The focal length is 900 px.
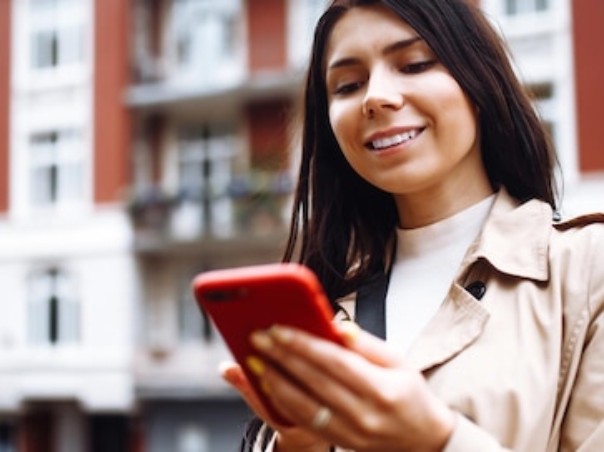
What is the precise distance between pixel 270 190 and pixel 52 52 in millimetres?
5356

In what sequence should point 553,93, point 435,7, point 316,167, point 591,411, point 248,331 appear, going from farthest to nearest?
point 553,93 → point 316,167 → point 435,7 → point 591,411 → point 248,331

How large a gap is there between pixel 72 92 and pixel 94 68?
61 centimetres

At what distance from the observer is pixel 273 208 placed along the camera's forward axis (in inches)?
588

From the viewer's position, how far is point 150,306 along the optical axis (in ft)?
53.7

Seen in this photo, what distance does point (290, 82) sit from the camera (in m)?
15.2

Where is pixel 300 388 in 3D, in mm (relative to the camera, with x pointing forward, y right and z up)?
(912, -2, -165)

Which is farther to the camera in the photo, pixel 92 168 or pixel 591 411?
pixel 92 168

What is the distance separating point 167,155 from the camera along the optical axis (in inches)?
663

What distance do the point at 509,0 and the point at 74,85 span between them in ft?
25.7

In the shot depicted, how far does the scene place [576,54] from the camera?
13661 mm

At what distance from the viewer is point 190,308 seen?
642 inches

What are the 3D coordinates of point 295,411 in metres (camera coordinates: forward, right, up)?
(0.92, -0.01, -0.19)

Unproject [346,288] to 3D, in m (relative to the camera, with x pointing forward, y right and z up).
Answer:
(1.50, 0.07, -0.10)

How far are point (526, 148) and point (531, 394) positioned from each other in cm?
45

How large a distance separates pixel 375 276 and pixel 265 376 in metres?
0.58

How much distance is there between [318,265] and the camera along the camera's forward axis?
156 cm

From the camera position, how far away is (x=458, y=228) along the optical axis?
1397 millimetres

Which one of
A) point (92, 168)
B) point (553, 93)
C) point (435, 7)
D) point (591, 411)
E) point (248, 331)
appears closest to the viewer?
point (248, 331)

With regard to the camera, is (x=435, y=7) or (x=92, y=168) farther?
(x=92, y=168)

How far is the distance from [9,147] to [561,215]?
1670 centimetres

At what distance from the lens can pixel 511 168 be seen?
1.40 meters

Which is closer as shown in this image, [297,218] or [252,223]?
[297,218]
